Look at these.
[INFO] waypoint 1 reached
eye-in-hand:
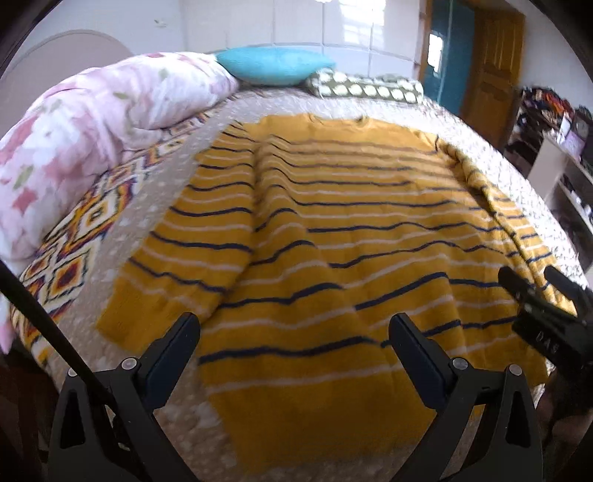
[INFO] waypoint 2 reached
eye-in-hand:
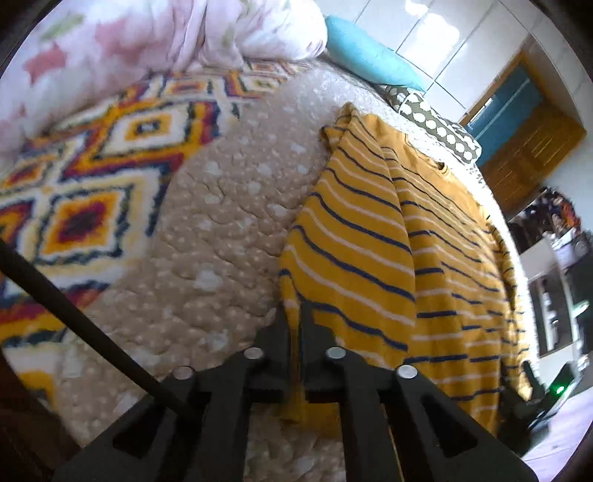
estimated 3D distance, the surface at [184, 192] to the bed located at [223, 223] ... 3.9 cm
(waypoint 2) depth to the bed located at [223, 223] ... 14.8 cm
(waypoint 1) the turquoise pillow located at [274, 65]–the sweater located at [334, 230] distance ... 71.7 cm
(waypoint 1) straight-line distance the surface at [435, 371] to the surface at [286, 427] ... 9.0 cm
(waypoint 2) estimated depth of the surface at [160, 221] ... 13.1 cm
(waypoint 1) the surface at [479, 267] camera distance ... 16.7 cm
